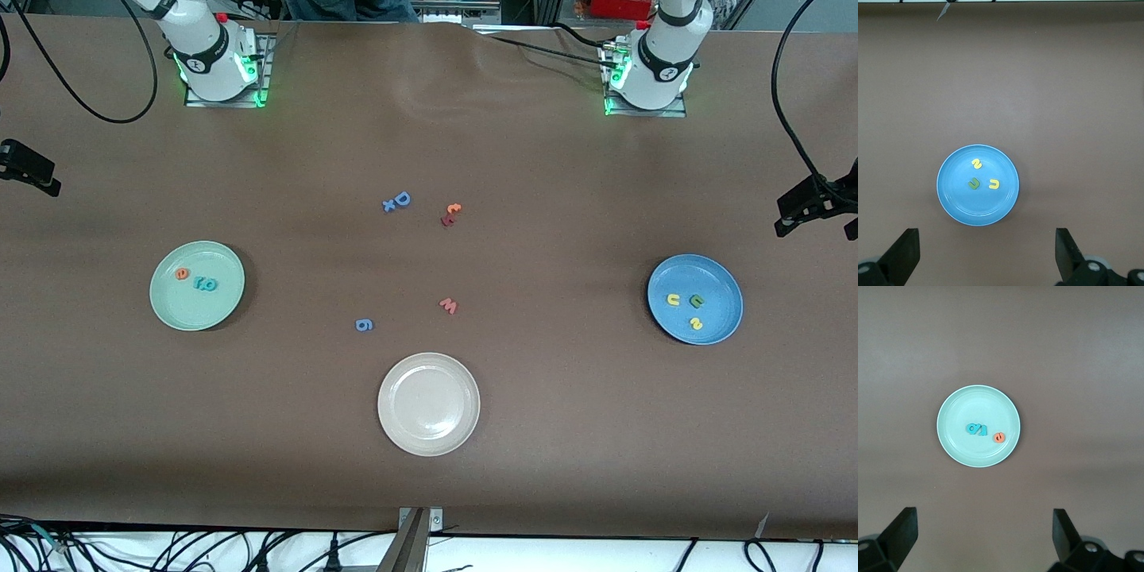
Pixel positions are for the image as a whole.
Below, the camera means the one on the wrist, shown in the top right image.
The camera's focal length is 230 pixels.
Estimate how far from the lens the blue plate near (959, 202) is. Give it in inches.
approximately 22.5 in
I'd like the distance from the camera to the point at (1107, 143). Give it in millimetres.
approximately 581 mm
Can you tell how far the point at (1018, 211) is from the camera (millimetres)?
approximately 579 mm
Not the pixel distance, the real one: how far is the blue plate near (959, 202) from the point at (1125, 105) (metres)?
approximately 0.484 m
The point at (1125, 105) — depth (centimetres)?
approximately 58.2 cm
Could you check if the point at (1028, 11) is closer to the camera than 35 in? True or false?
true
